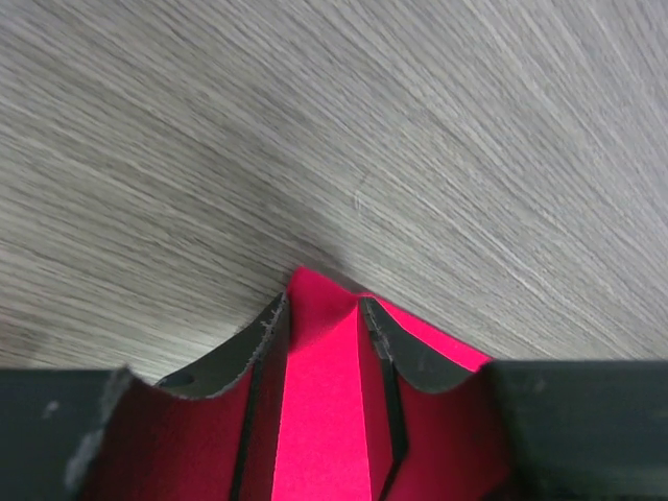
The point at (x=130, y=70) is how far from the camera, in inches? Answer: The point at (x=130, y=70) sits 4in from the camera.
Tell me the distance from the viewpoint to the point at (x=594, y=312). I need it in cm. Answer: The depth of the point at (x=594, y=312) is 24cm.
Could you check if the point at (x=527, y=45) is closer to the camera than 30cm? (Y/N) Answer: Y
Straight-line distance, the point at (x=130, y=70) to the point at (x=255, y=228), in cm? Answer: The straight-line distance between the point at (x=130, y=70) and the point at (x=255, y=228) is 6cm.
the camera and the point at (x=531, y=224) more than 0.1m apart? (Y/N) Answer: Y
